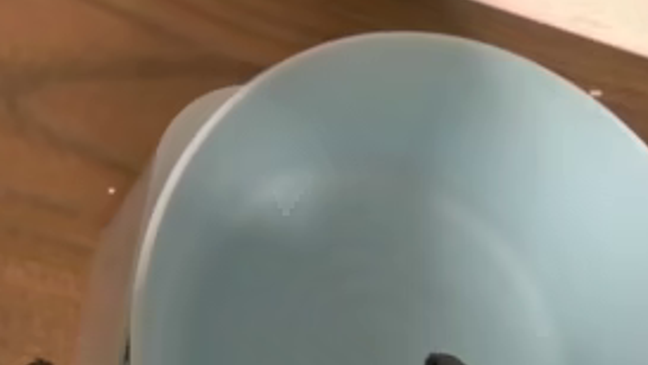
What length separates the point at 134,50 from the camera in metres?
0.286

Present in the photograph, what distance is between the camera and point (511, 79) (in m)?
0.159

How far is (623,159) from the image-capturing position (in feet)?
0.536

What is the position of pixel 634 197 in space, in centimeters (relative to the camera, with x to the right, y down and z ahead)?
(6.2, 0.3, 16.6)

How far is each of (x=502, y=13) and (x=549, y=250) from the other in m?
0.197

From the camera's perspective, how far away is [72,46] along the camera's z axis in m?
0.278

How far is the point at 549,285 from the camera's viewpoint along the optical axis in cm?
18.1

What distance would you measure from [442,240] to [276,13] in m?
0.162

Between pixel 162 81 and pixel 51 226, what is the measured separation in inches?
2.75

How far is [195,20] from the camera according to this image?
0.299 meters

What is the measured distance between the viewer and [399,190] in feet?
0.581

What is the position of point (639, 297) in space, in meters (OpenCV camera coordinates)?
(0.064, 0.024, 0.170)

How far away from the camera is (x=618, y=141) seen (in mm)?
162

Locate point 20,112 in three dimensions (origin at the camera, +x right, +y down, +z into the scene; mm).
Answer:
(-109, -25, 263)

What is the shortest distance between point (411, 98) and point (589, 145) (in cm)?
3.7

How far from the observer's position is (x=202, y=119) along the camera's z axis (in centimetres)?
17.8
